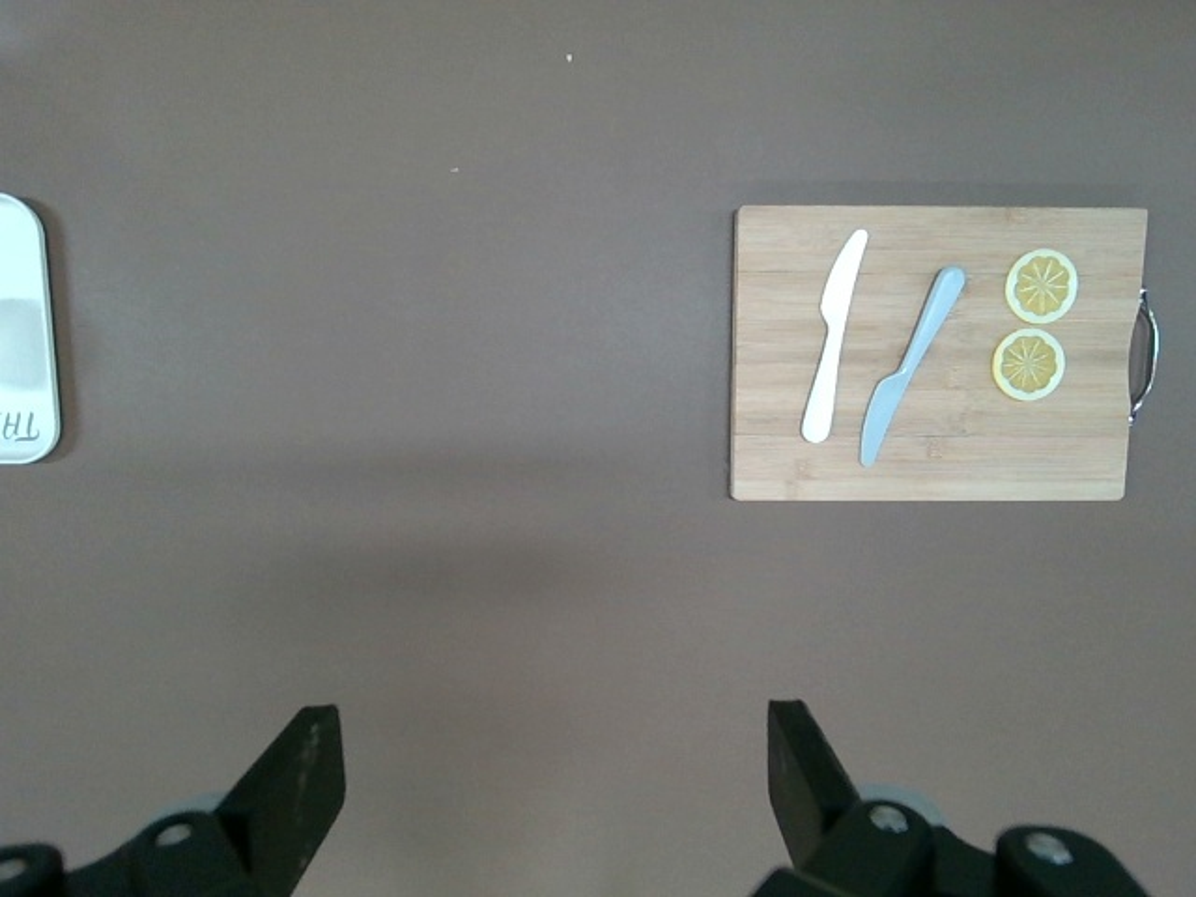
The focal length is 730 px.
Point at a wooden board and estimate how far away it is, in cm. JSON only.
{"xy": [961, 440], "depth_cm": 59.3}
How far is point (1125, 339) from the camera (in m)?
0.583
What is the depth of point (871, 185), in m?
0.585
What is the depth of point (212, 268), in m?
0.593
